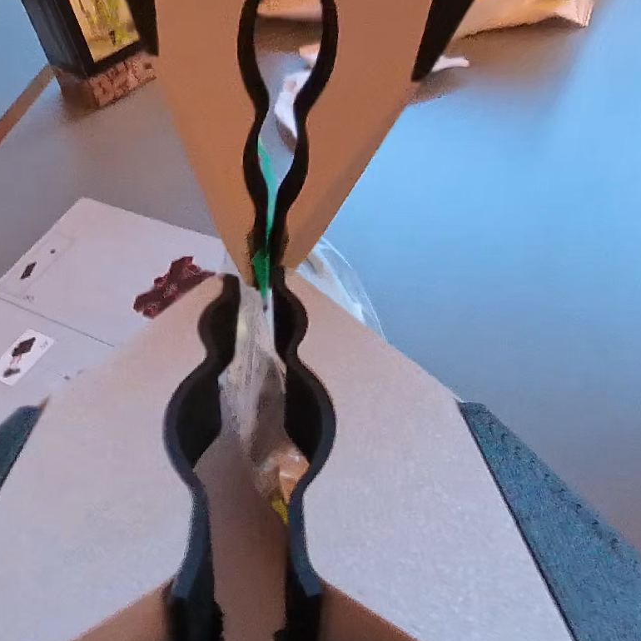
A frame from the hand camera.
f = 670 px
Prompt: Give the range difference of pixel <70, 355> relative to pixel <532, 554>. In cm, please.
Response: 28.7 centimetres

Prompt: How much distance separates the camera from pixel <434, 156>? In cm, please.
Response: 44.2 centimetres

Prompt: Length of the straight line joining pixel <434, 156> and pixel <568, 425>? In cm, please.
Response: 20.5 centimetres

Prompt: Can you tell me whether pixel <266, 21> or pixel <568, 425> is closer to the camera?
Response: pixel <568, 425>

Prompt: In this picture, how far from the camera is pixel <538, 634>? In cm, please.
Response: 6.7 centimetres

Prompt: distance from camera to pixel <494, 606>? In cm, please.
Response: 6.9 centimetres

